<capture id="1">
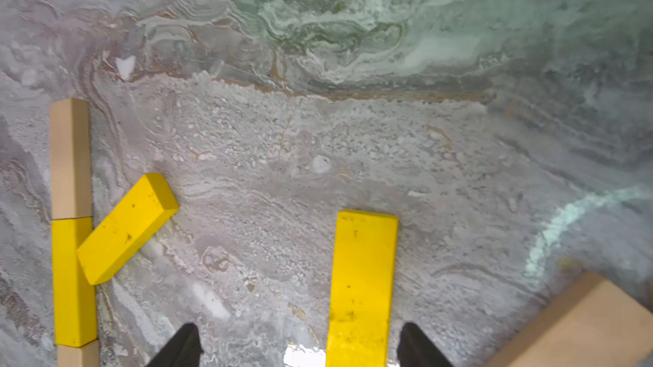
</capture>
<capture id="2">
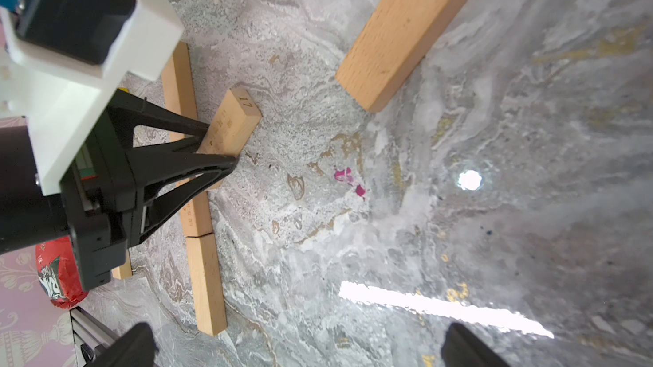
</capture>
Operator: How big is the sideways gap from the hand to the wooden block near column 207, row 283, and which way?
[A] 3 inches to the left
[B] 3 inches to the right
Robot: [A]
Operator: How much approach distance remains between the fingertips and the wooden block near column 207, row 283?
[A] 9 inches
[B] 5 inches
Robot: [B]
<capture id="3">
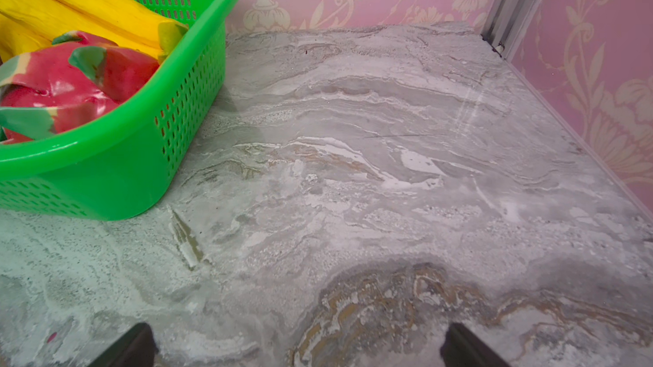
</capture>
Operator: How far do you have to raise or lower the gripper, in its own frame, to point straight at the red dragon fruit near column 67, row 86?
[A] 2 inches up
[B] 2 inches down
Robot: [A]
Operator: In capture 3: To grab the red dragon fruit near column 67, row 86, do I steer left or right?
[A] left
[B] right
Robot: [A]
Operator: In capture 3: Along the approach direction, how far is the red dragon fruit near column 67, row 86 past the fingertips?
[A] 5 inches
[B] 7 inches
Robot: [A]
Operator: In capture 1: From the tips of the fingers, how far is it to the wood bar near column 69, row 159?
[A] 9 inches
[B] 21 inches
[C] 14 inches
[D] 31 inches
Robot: [A]
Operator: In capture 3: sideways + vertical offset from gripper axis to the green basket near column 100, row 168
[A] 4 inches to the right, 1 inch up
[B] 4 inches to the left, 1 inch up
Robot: [B]
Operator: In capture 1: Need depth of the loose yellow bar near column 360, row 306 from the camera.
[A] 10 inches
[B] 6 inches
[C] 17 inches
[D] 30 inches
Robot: [B]
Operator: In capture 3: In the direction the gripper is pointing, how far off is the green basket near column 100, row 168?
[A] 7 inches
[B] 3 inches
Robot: [B]
